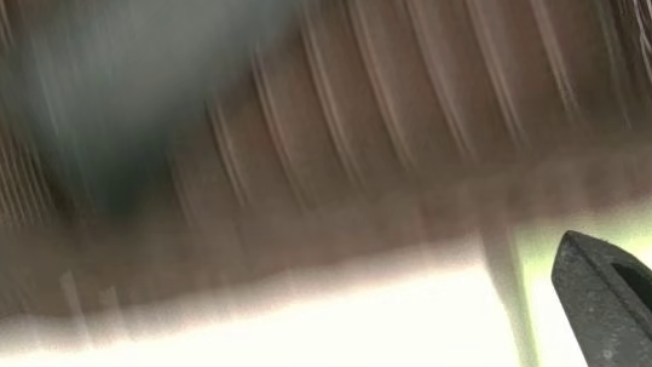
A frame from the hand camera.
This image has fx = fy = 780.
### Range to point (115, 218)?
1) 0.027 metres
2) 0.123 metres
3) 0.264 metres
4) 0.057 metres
3

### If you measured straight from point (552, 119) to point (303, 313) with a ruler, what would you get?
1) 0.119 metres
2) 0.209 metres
1

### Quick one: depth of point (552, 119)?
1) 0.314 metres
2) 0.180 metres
1

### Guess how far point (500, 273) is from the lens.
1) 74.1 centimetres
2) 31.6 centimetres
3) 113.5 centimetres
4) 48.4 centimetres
2

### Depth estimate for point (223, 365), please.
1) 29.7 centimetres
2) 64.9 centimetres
1

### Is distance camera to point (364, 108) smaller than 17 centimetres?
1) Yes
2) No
2

